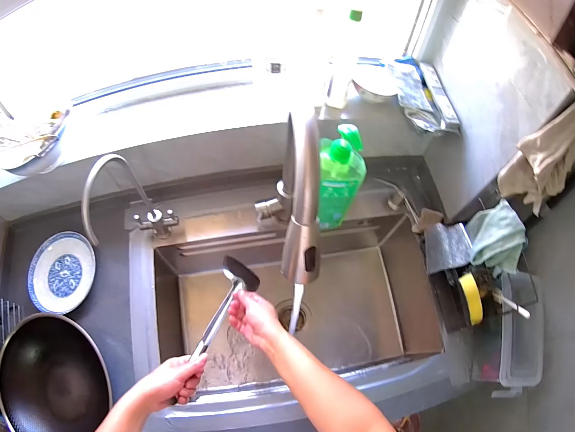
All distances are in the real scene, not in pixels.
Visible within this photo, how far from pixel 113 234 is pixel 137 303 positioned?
18.9cm

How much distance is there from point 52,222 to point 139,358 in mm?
643

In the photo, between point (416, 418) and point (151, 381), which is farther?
point (416, 418)

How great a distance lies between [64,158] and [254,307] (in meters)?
0.522

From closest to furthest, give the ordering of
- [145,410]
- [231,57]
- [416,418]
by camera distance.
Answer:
[145,410] → [231,57] → [416,418]

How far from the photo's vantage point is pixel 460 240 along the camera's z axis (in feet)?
1.997

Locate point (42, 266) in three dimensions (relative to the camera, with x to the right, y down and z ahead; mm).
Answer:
(-597, 102, 579)

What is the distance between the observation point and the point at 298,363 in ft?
1.334

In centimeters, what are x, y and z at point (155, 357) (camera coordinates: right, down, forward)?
(-27.1, 28.8, 54.7)

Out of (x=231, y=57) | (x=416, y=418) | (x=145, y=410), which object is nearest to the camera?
(x=145, y=410)

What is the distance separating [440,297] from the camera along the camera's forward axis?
64.1cm

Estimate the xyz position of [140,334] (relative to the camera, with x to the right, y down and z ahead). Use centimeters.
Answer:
(-30.8, 24.5, 56.3)

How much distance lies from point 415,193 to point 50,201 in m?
0.955

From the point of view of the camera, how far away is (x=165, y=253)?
2.668ft

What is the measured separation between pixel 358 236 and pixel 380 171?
0.647ft

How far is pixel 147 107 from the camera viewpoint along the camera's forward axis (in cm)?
63.3

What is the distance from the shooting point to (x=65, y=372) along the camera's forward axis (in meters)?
0.478

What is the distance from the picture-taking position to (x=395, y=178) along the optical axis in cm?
80.3

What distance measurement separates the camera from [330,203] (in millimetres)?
606

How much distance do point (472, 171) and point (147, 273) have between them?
76.6cm

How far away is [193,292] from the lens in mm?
1024

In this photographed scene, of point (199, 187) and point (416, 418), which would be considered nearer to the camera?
point (199, 187)

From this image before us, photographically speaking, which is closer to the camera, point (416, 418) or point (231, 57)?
point (231, 57)
